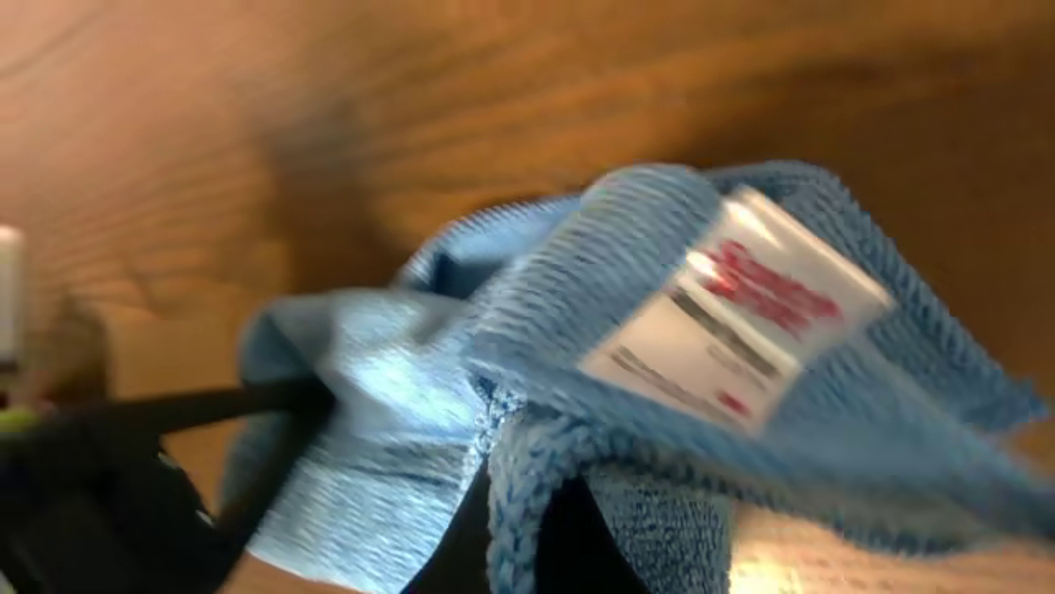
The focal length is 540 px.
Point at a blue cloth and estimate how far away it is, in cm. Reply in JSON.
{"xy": [407, 363], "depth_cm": 18.6}
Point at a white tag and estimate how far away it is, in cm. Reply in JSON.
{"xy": [767, 297], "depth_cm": 11.5}
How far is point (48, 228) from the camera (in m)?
0.382
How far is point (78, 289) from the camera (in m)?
0.353
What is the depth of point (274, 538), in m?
0.211
